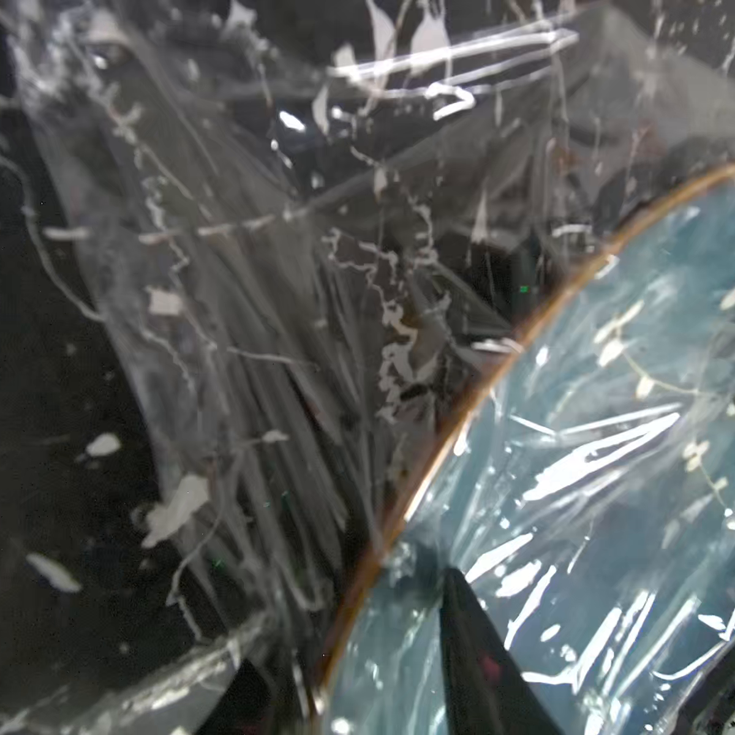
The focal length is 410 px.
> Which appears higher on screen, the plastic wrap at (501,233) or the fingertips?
In the image, the plastic wrap at (501,233) appears higher than the fingertips.
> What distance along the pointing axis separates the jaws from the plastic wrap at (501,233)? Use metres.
0.034 m in the pointing direction.
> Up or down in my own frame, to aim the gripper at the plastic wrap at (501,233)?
The gripper should go up.
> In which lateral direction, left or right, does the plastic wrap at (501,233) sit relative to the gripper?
Right for the plastic wrap at (501,233).
